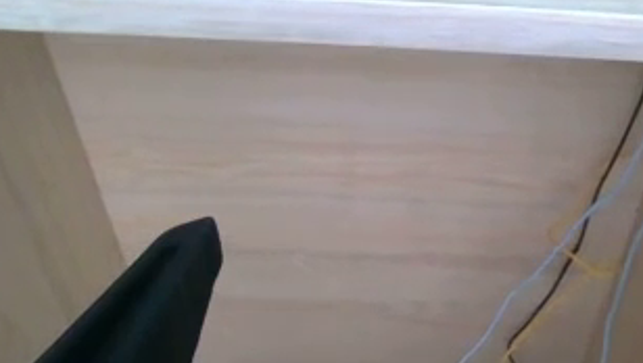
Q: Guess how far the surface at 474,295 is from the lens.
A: 1.080 m.
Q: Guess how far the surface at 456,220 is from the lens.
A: 0.982 m.
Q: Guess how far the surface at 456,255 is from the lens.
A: 1.028 m.
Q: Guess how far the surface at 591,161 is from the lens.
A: 0.893 m.
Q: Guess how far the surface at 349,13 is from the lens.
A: 0.246 m.
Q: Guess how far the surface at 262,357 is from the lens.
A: 1.229 m.
